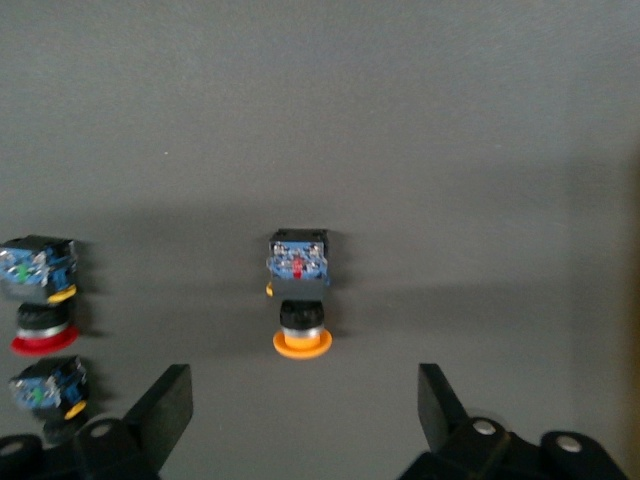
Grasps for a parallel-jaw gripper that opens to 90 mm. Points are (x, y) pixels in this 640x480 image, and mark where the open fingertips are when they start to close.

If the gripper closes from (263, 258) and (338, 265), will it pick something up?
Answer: Yes

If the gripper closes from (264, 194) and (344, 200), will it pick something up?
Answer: No

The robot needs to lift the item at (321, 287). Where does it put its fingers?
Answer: [[257, 257], [345, 259]]

